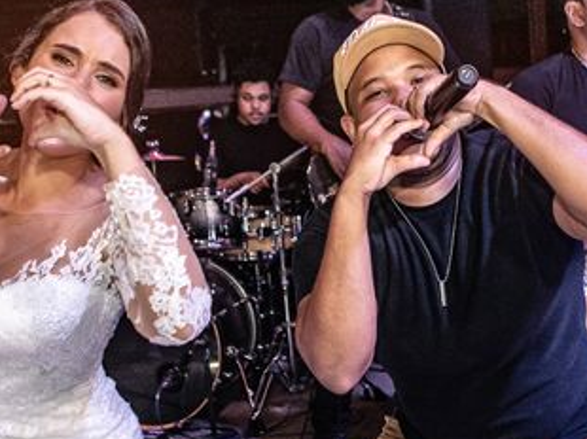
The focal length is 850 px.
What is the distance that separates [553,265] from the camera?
2077 mm

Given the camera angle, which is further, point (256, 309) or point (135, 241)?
point (256, 309)

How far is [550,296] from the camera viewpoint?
2069 millimetres

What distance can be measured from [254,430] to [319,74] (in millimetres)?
2287

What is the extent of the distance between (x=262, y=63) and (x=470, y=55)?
6.02ft

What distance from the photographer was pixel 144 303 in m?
1.81

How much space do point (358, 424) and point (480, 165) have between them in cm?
320

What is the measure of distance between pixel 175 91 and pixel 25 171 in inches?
178

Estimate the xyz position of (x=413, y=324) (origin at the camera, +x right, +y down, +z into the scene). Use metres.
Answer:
(0.30, 0.26, 2.11)

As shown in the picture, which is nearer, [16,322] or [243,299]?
[16,322]

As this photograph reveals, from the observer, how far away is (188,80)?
13.3 meters

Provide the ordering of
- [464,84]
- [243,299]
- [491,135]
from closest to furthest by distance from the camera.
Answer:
[464,84] < [491,135] < [243,299]

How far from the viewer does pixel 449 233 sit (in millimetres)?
2123

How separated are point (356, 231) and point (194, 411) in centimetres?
384

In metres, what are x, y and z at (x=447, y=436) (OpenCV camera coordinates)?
(0.38, 0.53, 2.11)

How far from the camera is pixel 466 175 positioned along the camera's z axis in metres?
2.20

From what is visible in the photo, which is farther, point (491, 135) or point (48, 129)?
point (491, 135)

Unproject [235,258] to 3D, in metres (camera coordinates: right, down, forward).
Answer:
(-0.38, 0.26, 5.66)

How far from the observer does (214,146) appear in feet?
21.9

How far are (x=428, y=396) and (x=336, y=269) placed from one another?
0.44 meters

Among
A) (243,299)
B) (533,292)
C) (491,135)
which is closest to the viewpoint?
(533,292)

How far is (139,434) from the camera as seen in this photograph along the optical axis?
216 centimetres

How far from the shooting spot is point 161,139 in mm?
9975
